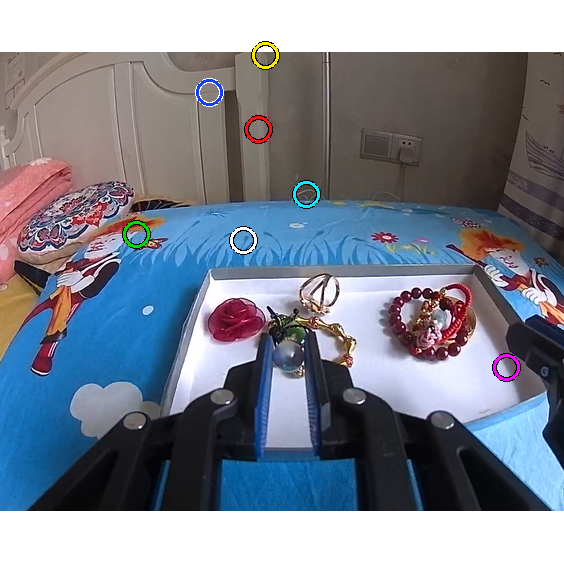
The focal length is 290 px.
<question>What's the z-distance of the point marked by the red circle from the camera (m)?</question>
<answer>The depth of the point marked by the red circle is 0.683 m.</answer>
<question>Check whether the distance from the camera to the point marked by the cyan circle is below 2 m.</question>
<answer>yes</answer>
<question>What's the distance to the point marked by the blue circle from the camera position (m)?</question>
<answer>Measured from the camera, the point marked by the blue circle is 0.657 m away.</answer>
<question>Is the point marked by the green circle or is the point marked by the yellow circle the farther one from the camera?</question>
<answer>When the point marked by the green circle and the point marked by the yellow circle are compared by camera distance, the farther is the point marked by the yellow circle.</answer>
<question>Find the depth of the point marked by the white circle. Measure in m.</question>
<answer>In this image, the depth of the point marked by the white circle is roughly 0.379 m.</answer>
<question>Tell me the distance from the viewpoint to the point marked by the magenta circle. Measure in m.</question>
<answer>The camera is separated from the point marked by the magenta circle by 0.190 m.</answer>
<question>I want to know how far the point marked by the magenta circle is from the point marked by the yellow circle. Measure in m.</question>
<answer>The point marked by the magenta circle and the point marked by the yellow circle are 0.820 m apart.</answer>
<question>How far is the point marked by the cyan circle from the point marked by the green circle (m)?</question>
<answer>The 3D distance between the point marked by the cyan circle and the point marked by the green circle comes to 0.561 m.</answer>
